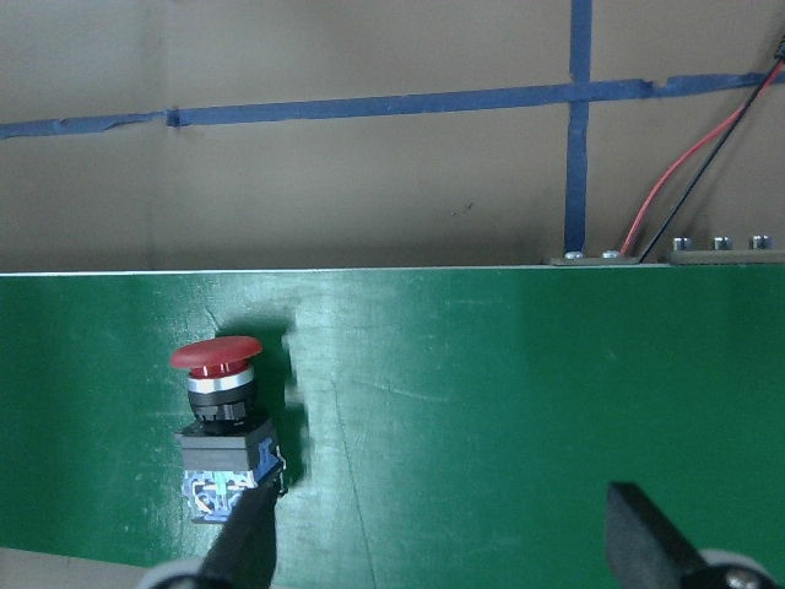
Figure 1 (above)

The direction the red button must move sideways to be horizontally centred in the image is right.
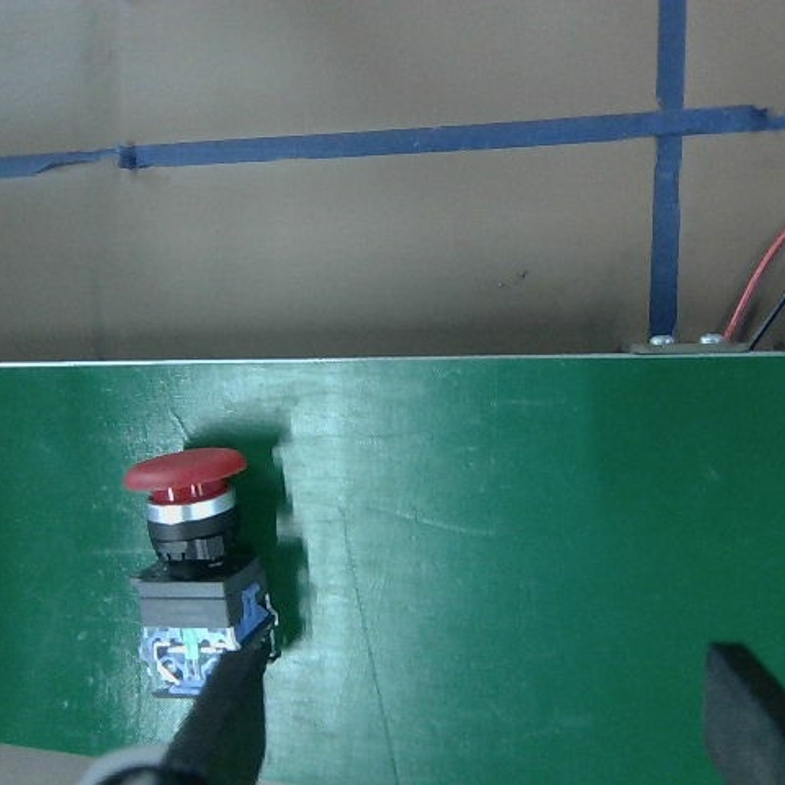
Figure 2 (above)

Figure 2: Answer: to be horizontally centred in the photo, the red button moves right.
